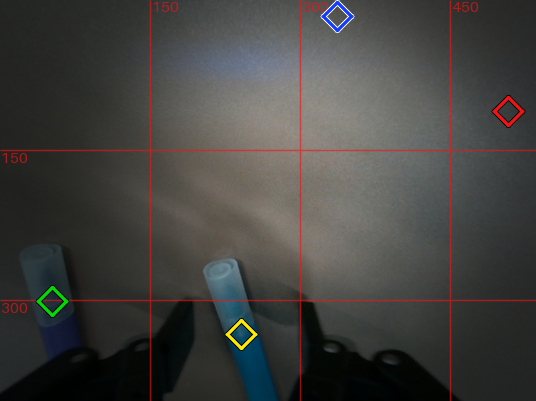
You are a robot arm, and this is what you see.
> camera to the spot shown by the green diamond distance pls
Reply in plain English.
I'd say 146mm.
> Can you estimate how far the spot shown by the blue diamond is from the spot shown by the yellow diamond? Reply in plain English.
Approximately 137mm.
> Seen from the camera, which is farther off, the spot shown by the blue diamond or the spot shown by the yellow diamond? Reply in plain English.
The spot shown by the yellow diamond sits farther back.
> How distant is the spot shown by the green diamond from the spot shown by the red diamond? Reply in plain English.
Straight line: 206mm.
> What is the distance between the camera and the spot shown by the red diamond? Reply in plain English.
Approximately 120mm.
